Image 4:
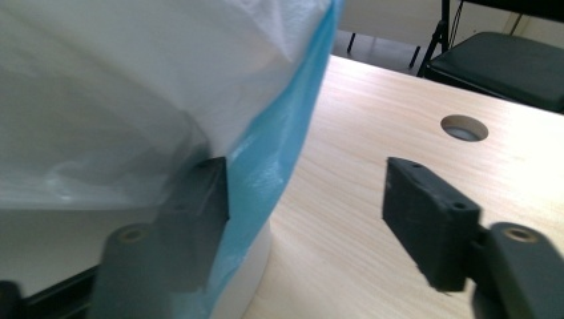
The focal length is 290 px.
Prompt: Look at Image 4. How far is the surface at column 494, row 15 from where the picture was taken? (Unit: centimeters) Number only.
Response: 114.2

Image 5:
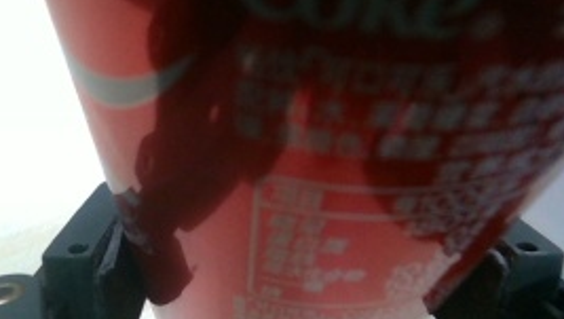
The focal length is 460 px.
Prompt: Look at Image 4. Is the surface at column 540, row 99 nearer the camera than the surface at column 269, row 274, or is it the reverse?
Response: surface at column 269, row 274

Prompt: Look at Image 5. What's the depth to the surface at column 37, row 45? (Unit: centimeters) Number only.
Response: 34.8

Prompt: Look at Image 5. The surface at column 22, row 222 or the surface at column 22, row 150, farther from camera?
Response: surface at column 22, row 150

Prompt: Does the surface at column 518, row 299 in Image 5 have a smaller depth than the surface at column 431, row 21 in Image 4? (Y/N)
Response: Y

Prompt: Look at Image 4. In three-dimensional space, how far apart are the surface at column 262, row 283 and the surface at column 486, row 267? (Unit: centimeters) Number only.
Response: 18.2

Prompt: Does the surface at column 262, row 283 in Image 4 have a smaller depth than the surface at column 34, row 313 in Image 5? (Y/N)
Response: N

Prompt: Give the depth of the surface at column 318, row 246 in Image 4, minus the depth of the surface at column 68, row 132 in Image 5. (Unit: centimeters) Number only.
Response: -4.4

